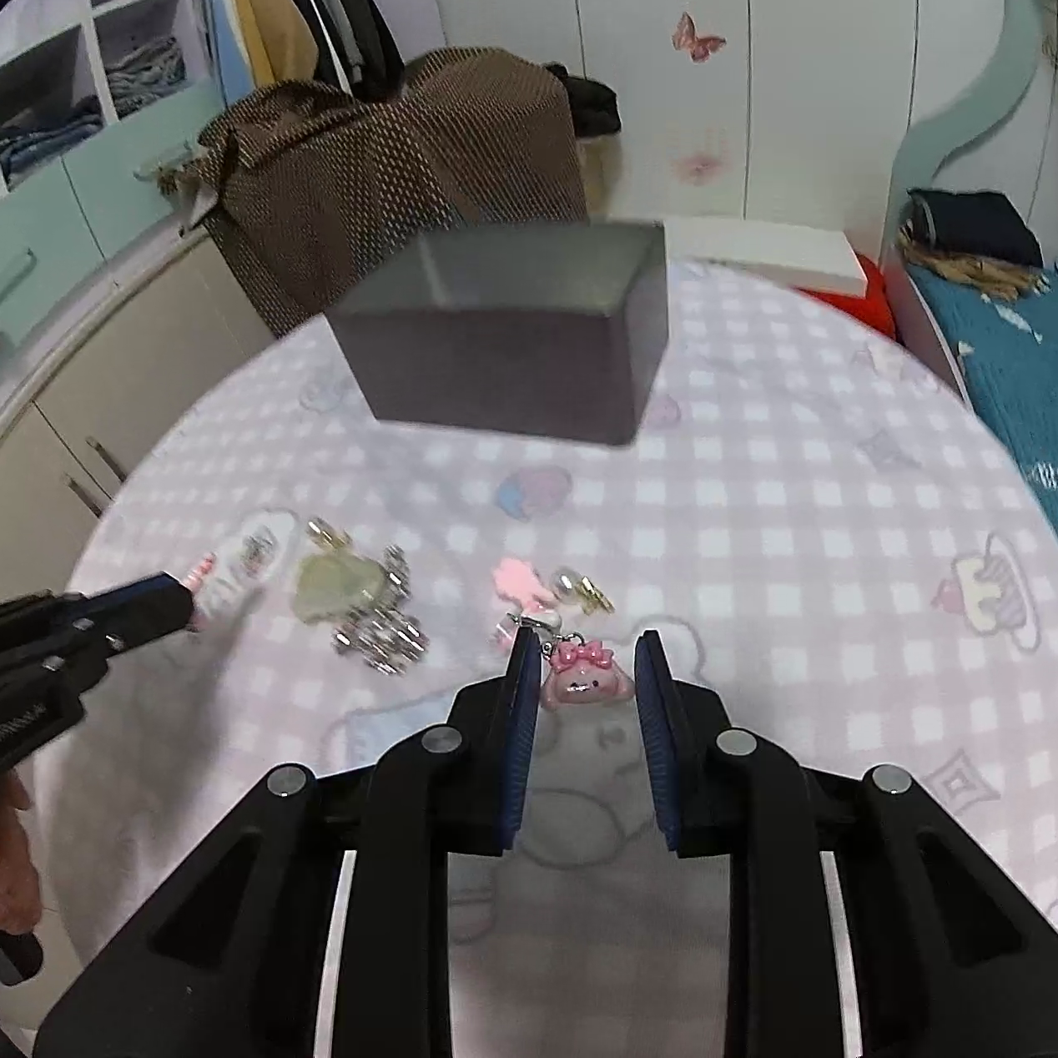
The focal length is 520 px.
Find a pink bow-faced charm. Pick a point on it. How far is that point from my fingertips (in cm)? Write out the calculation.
Where the fingertips would meet: pixel (589, 659), depth ~ 12.9 cm
Pink bow-faced charm: pixel (583, 672), depth ~ 16.1 cm
Ahead = object depth - fingertip depth = 16.1 - 12.9 = 3.2 cm
Right of the fingertips ~ -0.2 cm
Down from the fingertips ~ 1.3 cm
Straight-line distance = sqrt(ahead**2 + right**2 + down**2) = sqrt(3.2**2 + (-0.2)**2 + 1.3**2) = 3.5 cm
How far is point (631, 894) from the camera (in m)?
0.12
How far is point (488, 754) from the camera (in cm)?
7.8
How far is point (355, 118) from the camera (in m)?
0.47
